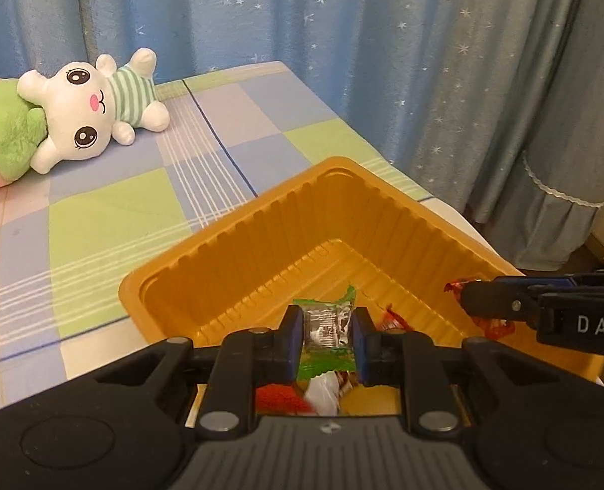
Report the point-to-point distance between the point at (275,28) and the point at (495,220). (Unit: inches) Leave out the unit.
42.6
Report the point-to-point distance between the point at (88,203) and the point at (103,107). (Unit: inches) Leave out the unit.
4.6
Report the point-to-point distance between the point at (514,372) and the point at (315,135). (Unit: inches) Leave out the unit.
15.8
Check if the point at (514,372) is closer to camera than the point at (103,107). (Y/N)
Y
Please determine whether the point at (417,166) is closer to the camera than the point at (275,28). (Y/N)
N
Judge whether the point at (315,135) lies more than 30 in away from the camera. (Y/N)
N
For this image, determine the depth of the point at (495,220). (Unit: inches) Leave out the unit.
50.6
